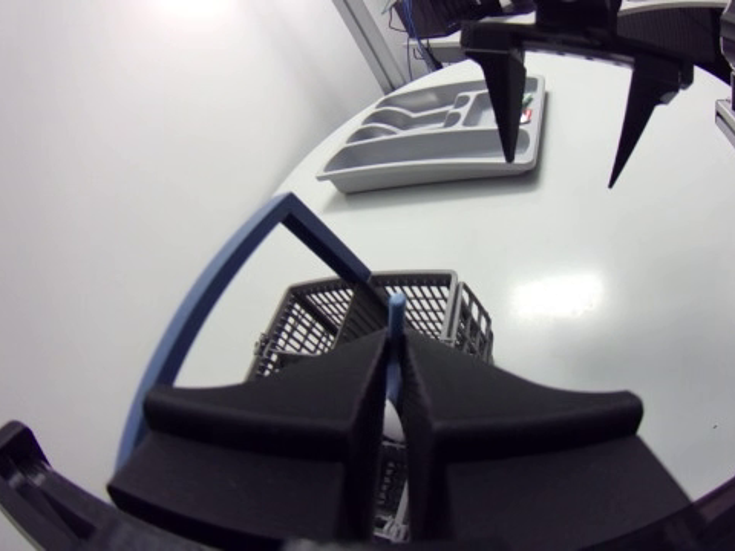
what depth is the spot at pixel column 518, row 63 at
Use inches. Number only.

7.1

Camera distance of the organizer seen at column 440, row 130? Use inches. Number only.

19.0

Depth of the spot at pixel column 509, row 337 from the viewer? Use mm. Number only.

286

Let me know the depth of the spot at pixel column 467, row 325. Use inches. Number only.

8.2

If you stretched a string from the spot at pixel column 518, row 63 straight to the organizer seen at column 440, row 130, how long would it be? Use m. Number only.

0.313

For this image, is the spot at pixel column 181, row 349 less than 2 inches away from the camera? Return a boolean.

false

